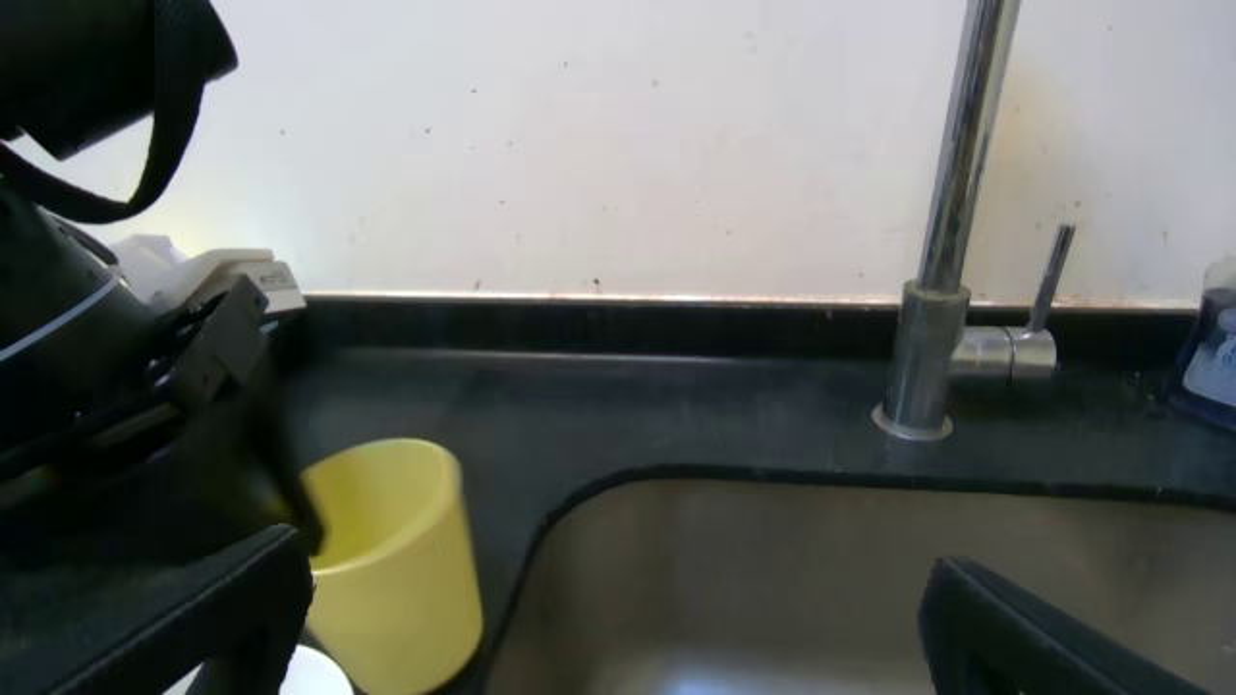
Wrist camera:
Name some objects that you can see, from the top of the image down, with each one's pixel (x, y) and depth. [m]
- metal faucet: [933, 344]; 0.377 m
- dark soap bottle: [1204, 381]; 0.417 m
- metal sink: [661, 587]; 0.370 m
- yellow cup: [396, 603]; 0.216 m

